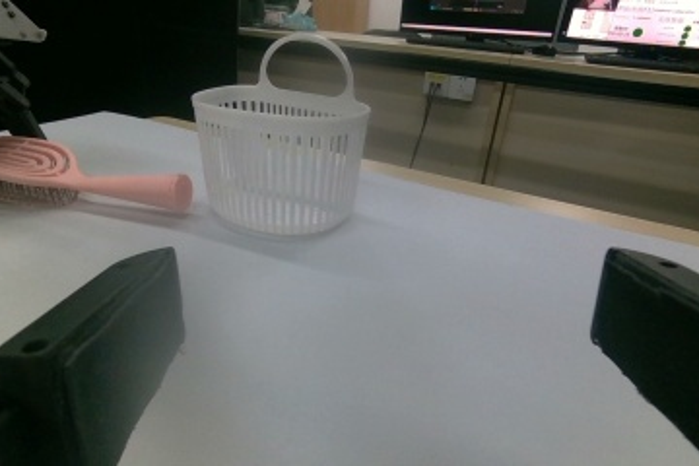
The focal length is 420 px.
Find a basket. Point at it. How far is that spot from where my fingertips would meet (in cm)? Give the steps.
Where the fingertips would meet: pixel (382, 256), depth ≈ 11.2 cm
Basket: pixel (282, 136), depth ≈ 28.9 cm
Forward = object depth - fingertip depth = 28.9 - 11.2 = 17.7 cm
Right of the fingertips ≈ -5.4 cm
Down from the fingertips ≈ -7.2 cm
Straight-line distance = sqrt(forward^2 + right^2 + down^2) = sqrt(17.7^2 + (-5.4)^2 + (-7.2)^2) = 19.9 cm
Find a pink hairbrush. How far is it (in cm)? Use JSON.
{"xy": [30, 162], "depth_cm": 34.9}
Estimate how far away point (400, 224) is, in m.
0.362
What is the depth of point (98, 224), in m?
0.329
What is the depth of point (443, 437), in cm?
18.2
